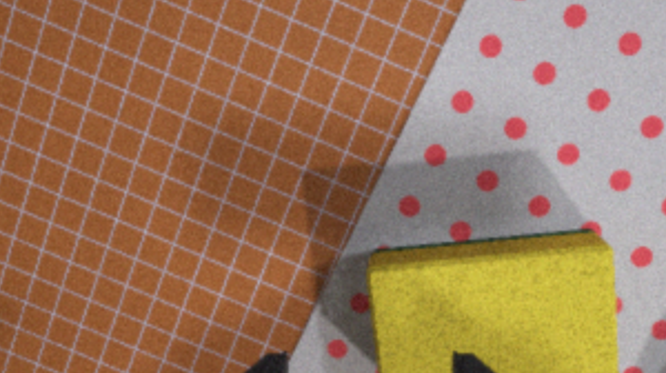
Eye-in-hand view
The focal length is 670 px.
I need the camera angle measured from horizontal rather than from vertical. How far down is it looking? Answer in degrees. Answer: 78 degrees
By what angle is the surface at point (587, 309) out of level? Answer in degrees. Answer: 0 degrees
